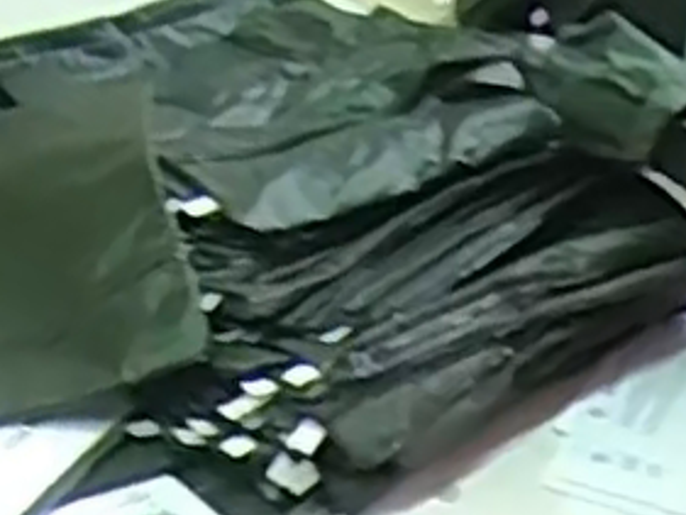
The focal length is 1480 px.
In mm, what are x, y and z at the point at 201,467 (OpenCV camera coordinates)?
(-66, 98, 684)

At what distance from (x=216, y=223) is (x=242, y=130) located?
127mm

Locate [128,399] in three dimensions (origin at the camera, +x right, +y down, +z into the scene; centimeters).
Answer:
(-10.2, 6.8, 70.0)

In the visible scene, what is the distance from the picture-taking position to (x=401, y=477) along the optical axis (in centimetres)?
70.3

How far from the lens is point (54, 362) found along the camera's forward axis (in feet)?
2.357

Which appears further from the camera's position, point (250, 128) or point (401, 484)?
point (250, 128)

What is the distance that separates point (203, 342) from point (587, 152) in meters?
0.245

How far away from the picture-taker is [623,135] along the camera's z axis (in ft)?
2.659

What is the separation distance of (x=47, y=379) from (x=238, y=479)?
109mm

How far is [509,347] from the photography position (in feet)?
2.487

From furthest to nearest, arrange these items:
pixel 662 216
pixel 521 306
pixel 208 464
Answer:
pixel 662 216, pixel 521 306, pixel 208 464

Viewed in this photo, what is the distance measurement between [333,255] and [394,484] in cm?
12.8

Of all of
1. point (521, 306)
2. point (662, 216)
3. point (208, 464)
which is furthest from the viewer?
point (662, 216)

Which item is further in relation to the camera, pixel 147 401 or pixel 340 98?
pixel 340 98

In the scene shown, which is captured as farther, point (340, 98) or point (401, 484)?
point (340, 98)

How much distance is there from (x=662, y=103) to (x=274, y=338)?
25.1 centimetres

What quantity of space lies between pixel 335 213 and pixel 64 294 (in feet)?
0.517

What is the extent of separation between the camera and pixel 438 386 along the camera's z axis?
711 mm

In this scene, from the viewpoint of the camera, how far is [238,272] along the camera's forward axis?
74.3cm

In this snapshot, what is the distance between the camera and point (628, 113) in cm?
80.5

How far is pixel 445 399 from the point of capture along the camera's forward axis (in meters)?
0.714

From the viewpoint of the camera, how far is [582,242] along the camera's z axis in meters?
0.790

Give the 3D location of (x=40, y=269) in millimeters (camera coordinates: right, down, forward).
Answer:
(-160, 7, 770)
